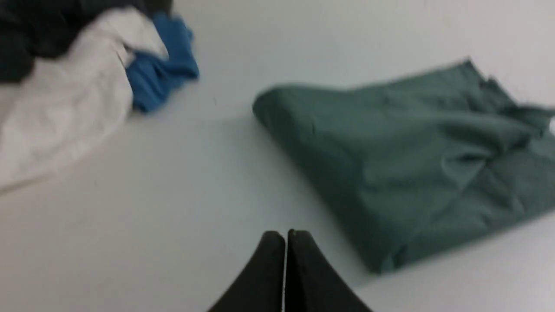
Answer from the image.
(1) Report the depth value at the surface at (428, 83).
Solution: The camera is separated from the surface at (428, 83) by 24.5 in.
(2) What's the z-distance of the surface at (372, 83) from the camera?
Solution: The camera sees the surface at (372, 83) at a depth of 24.5 in.
(3) How far is the surface at (157, 34) from where the picture was taken?
Solution: The surface at (157, 34) lies at roughly 25.6 in from the camera.
(4) Give an estimate of the distance between the surface at (243, 169) and the surface at (93, 56).
Solution: The estimated distance from the surface at (93, 56) to the surface at (243, 169) is 10.5 in.
(5) Please determine whether the surface at (158, 74) is closer to the camera than the surface at (200, 288). Reply YES or NO.
Solution: NO
(6) how far the surface at (428, 83) from the surface at (200, 288)
Solution: The estimated distance from the surface at (200, 288) to the surface at (428, 83) is 18.4 in.
(7) Estimate how far the surface at (157, 34) lies from the surface at (158, 74) in the physical scene.
Solution: Going straight from the surface at (158, 74) to the surface at (157, 34) covers 4.8 in.
